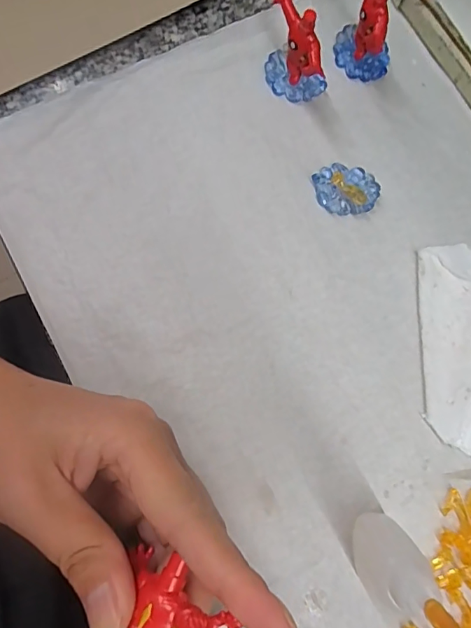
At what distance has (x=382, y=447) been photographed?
22.4 centimetres

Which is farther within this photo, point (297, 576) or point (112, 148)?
point (112, 148)

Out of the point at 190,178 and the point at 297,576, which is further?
the point at 190,178

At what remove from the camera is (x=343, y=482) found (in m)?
0.221

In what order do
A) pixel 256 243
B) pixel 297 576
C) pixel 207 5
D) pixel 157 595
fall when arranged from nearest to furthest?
pixel 157 595 → pixel 297 576 → pixel 256 243 → pixel 207 5

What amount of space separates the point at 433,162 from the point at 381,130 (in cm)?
3.6

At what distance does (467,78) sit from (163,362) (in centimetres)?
24.0

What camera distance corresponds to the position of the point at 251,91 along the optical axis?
0.879ft

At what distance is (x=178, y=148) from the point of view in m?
0.261

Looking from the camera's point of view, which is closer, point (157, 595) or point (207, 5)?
point (157, 595)

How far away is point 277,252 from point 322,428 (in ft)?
0.325

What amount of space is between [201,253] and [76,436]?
13.2cm

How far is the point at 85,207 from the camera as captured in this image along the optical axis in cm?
25.6

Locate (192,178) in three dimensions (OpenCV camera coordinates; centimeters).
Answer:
(-2.5, -7.8, 25.7)

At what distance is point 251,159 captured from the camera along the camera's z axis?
0.858ft

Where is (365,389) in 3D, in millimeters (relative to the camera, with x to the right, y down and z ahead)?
(69, 40, 231)

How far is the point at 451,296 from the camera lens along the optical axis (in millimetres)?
238

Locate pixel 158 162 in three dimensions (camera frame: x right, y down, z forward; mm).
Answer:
(-45, -88, 261)

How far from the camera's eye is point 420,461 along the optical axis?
0.222 metres

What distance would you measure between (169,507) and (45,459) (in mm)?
44

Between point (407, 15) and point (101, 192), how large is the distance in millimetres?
219

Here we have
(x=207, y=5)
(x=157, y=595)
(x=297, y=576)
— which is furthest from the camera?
(x=207, y=5)

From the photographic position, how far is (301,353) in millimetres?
235
